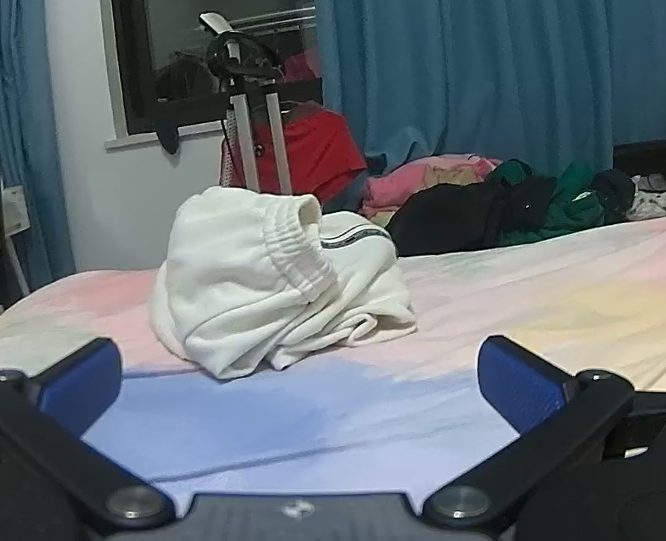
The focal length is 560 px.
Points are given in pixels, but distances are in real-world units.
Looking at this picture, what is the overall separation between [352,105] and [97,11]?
117.6cm

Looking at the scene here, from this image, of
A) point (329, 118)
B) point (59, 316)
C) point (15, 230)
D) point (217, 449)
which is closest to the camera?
point (217, 449)

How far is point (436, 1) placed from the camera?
1728mm

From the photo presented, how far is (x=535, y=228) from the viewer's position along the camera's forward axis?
1369 millimetres

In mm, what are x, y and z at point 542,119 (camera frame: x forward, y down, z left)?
(1847, -528, -756)

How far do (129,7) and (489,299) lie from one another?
2.11 metres

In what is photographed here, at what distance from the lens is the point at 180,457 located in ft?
1.35

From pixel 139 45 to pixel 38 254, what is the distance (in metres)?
1.01

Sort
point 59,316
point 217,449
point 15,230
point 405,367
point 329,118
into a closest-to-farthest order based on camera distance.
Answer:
point 217,449
point 405,367
point 59,316
point 329,118
point 15,230

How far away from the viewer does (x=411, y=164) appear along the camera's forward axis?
1754mm

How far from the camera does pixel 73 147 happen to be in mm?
2158

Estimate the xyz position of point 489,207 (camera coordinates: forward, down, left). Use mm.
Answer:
(1341, -152, -390)

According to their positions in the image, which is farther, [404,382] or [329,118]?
[329,118]

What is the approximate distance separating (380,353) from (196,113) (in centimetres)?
176.6

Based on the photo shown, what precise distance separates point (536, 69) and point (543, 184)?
0.60 metres

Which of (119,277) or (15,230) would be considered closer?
(119,277)

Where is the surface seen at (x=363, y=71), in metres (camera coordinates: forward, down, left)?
(1.826, -0.680, -0.110)

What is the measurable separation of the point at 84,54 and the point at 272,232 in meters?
2.00

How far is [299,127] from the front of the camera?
1588mm

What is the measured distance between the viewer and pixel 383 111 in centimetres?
184.7

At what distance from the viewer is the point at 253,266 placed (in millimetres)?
519

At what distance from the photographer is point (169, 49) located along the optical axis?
210.0 cm

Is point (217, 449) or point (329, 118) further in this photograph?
point (329, 118)
